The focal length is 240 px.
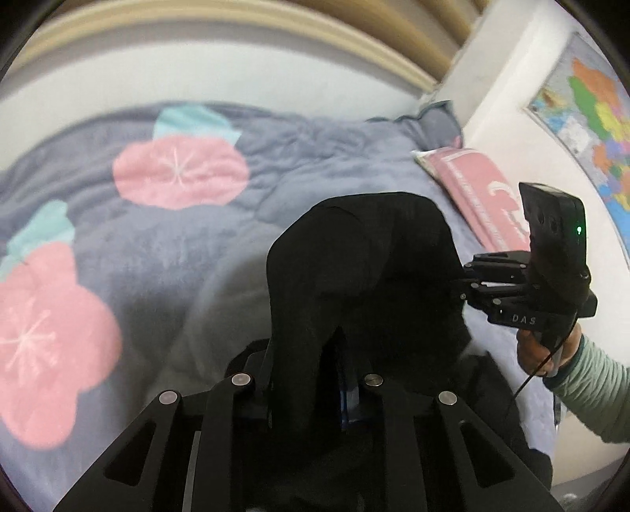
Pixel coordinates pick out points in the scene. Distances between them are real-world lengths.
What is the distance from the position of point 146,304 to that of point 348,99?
26.07 inches

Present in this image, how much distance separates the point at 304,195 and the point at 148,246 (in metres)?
0.24

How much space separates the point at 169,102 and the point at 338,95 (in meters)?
0.42

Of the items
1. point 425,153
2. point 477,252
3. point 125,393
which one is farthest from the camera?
point 425,153

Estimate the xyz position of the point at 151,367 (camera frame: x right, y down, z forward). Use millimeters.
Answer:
(-146, 91, 176)

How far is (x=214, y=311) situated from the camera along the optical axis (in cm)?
23.1

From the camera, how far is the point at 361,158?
50.2cm

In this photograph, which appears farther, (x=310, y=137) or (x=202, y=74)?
(x=310, y=137)

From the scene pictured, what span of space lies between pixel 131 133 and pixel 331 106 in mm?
492

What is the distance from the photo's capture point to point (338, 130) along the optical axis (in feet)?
1.67

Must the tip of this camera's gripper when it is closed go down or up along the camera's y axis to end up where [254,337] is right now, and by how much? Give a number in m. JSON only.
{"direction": "down", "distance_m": 0.034}

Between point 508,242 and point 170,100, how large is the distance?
2.853 ft

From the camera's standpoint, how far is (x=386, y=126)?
614 millimetres

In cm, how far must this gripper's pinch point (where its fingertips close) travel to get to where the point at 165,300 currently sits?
16.6

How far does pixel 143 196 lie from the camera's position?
25.8cm

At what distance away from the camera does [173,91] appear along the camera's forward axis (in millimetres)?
309

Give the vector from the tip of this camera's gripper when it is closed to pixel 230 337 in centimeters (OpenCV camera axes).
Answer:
(-7.8, 3.3, 9.4)

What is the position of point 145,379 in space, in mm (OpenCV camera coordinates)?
(-150, 101, 166)

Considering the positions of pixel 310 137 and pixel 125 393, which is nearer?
pixel 125 393

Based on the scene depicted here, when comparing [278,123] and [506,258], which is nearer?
[506,258]

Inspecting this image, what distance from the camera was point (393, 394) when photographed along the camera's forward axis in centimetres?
6.8

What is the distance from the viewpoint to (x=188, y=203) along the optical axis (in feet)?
0.94

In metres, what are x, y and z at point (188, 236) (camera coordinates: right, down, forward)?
(-0.143, -0.038, 0.260)

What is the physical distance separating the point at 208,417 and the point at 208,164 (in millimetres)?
361

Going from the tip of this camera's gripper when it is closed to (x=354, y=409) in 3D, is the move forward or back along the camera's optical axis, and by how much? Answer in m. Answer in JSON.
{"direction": "back", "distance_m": 0.062}

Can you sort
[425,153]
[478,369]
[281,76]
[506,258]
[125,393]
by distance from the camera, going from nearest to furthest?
[125,393]
[506,258]
[478,369]
[281,76]
[425,153]

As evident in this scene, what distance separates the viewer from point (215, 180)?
0.33 meters
